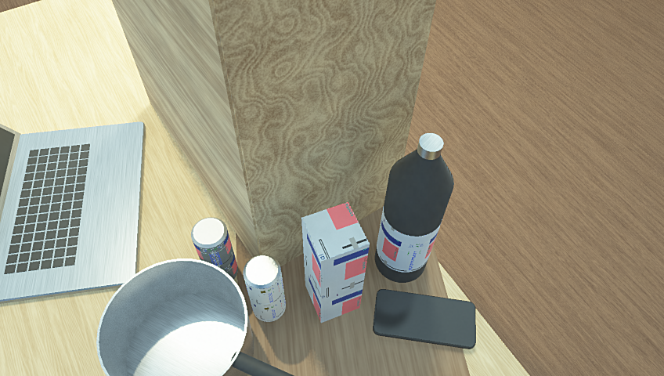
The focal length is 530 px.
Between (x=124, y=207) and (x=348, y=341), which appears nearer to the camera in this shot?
(x=348, y=341)

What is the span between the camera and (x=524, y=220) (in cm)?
189.6

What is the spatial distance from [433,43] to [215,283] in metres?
1.929

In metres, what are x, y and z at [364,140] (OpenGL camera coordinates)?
(0.047, 0.068, -0.762)

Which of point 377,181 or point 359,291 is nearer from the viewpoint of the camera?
point 359,291

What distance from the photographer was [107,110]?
3.583ft

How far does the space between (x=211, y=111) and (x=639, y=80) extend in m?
2.279

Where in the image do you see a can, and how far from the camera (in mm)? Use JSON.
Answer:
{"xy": [214, 244], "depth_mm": 768}

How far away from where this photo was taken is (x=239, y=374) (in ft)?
2.436

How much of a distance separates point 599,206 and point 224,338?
1609 mm

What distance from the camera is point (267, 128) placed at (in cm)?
61.3

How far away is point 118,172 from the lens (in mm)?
987

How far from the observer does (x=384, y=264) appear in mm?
859

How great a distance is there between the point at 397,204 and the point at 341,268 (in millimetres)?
114

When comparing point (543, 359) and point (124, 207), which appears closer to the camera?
point (124, 207)

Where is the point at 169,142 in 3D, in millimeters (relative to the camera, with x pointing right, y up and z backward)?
(-322, 91, -1047)

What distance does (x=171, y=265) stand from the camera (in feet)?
2.549

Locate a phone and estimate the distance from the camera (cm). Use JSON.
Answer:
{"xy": [425, 319], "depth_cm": 83.7}

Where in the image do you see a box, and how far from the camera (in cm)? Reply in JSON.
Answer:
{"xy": [334, 260], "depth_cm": 67.8}

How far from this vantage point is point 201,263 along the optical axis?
77.2 cm
